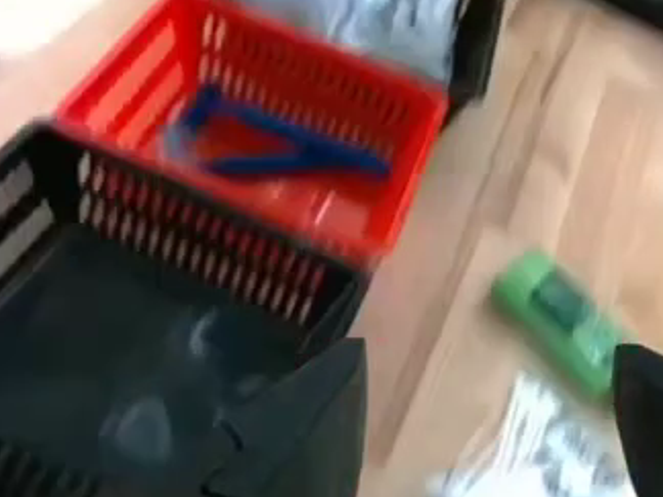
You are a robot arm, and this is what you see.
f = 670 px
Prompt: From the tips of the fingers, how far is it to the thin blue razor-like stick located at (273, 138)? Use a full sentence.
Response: The gap from the gripper tips to the thin blue razor-like stick located at (273, 138) is around 11.0 inches.

